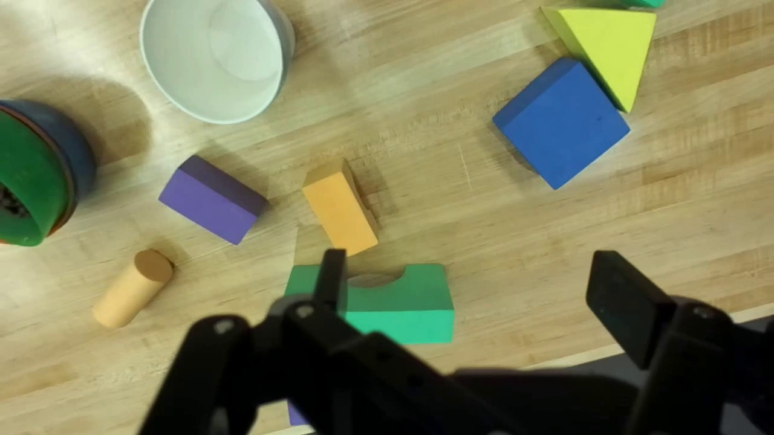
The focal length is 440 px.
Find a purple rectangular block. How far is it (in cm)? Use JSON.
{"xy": [211, 197], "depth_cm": 37.0}
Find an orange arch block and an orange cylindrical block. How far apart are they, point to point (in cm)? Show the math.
Orange arch block: pixel (340, 208), depth ≈ 37.6 cm
Orange cylindrical block: pixel (130, 292), depth ≈ 40.7 cm
Offset across the image ≈ 21.1 cm
Depth offset = 40.7 - 37.6 = 3.1 cm
Total distance = sqrt(offset across the image^2 + depth offset^2) = sqrt(21.1^2 + 3.1^2) = 21.3 cm
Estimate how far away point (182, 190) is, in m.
0.37
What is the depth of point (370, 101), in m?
0.38
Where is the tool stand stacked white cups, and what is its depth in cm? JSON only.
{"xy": [211, 57], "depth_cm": 25.9}
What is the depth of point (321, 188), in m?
0.37
